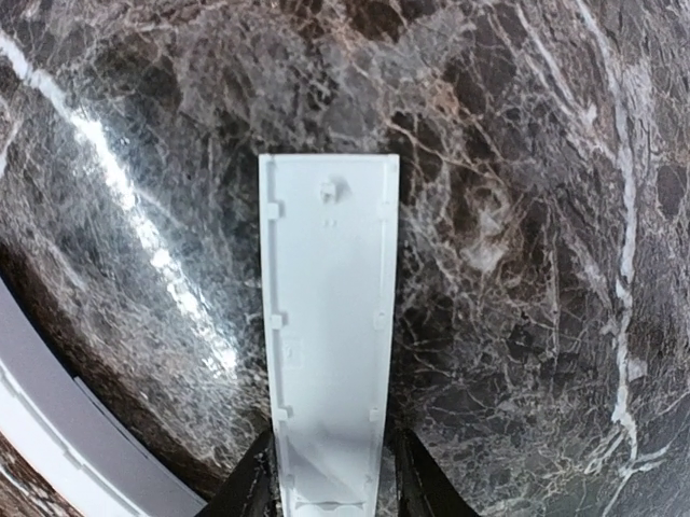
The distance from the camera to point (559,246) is 8 cm.
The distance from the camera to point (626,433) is 10 cm.
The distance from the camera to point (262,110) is 7 cm.
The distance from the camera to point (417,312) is 9 cm.
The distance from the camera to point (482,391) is 9 cm.
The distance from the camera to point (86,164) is 8 cm.
